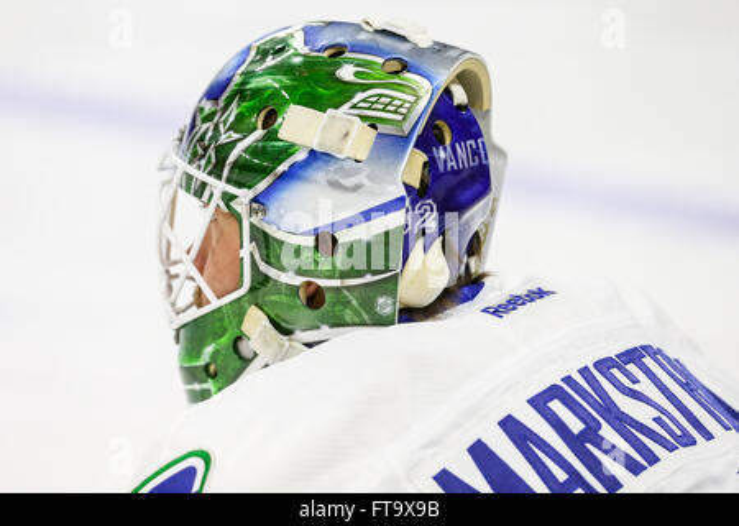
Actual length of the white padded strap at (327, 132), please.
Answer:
0.073 metres.
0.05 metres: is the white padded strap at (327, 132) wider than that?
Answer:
No.
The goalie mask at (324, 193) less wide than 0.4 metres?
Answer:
Yes.
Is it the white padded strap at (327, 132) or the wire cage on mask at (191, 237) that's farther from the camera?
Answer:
The wire cage on mask.
